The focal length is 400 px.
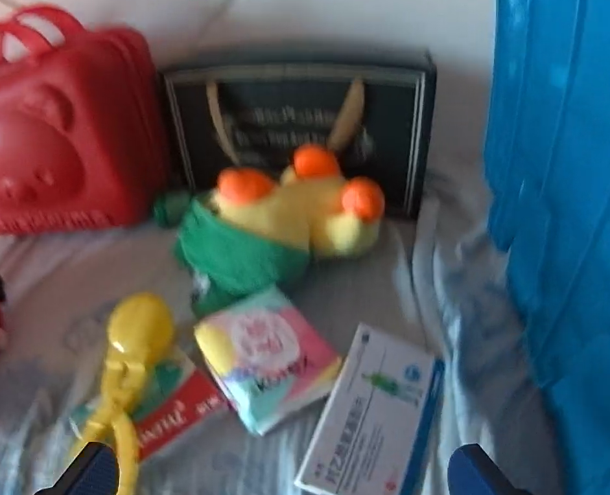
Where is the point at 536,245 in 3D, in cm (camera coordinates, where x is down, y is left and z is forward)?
(-0.7, -13.4, 20.6)

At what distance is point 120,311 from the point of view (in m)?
0.270

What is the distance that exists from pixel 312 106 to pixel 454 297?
0.702ft

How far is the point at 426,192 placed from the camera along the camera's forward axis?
445mm

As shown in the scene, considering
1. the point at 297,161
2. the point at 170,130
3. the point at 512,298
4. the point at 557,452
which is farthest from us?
the point at 170,130

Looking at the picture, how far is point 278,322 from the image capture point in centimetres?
26.3

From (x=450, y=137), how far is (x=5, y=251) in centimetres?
64.2

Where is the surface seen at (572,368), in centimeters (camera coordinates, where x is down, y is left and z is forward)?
(5.2, -13.3, 15.8)

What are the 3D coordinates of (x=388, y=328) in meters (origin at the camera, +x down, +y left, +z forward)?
(0.061, -0.065, 0.300)

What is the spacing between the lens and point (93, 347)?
305 millimetres

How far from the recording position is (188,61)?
1.239 feet

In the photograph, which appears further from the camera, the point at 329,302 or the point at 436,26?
the point at 436,26

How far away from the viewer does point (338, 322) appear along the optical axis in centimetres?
31.1

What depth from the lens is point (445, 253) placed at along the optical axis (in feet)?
1.179

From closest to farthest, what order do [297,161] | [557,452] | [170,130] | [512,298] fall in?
1. [557,452]
2. [512,298]
3. [297,161]
4. [170,130]

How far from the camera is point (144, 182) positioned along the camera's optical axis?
39.8 cm

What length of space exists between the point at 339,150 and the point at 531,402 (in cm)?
27.8

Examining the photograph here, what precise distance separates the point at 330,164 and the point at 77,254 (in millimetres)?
299

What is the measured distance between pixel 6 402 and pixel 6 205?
0.244 metres

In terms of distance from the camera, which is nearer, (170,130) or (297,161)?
(297,161)

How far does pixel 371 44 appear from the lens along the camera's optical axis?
18.54 inches

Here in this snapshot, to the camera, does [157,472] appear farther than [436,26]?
No

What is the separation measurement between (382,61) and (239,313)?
0.831ft
